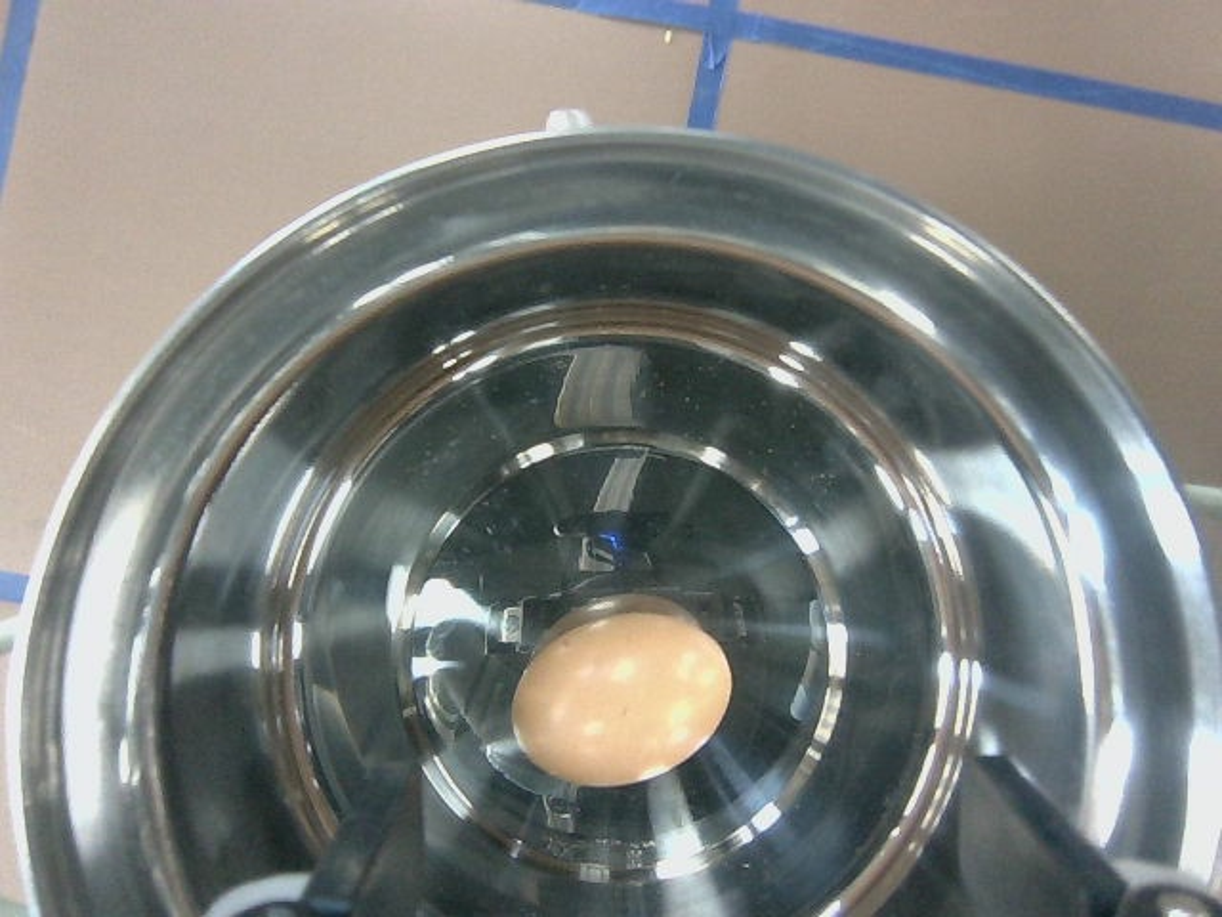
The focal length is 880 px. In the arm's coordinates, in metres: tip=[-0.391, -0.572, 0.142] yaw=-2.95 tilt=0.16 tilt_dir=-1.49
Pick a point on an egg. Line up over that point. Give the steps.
Egg: pixel (619, 690)
Spot straight below the gripper: (659, 696)
Error right in the picture: about -0.011 m
Error up in the picture: about 0.002 m
Picture right, in the arm's axes = (cos(yaw), sin(yaw)) = (cos(-2.95), sin(-2.95)) = (-0.982, -0.190)
Picture up, in the arm's axes = (-sin(yaw), cos(yaw)) = (0.190, -0.982)
Move = error right * picture right + error up * picture up = -0.011 * (-0.982, -0.190) + 0.002 * (0.190, -0.982) = (0.011, 0.000) m
Goal = tip + move = (-0.391, -0.572) + (0.011, 0.000) = (-0.380, -0.572) m
Distance to move = sqrt(0.011^2 + 0.000^2) = 0.011 m
Lined up before moving (within 0.02 m)? 0.011 < 0.02, so yes
